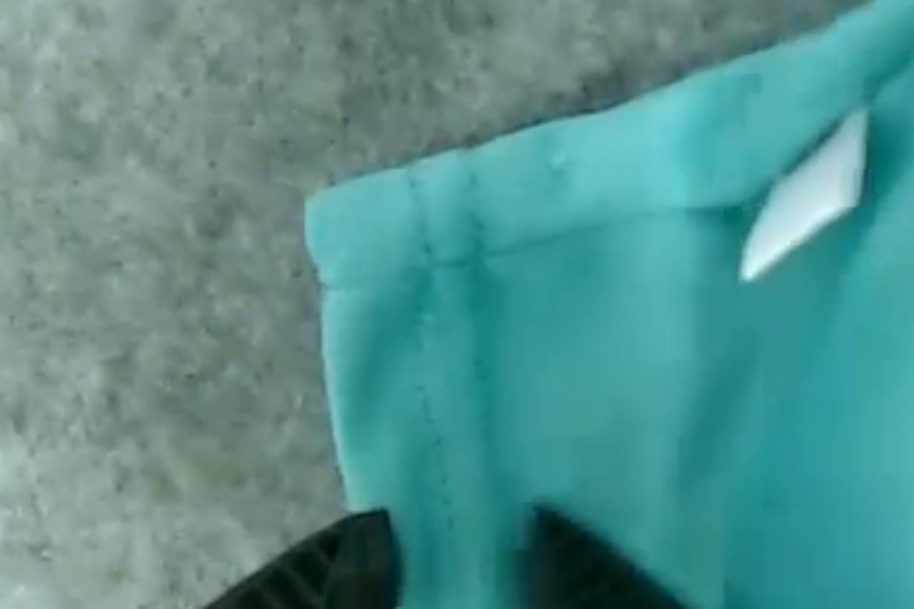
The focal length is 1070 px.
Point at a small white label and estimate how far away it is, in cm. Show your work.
Position in the image: (805, 198)
Edges: (740, 264), (867, 146)
Size in the image = sqrt((867 - 740)**2 + (264 - 146)**2) = 173 px
Physical size ~ 1.8 cm
Depth = focal length * physical size / size in the image = 1070 * 1.8 / 173 = 11.1 cm
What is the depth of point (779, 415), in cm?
12.1
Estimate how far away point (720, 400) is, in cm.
12.2
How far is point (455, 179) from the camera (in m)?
0.125
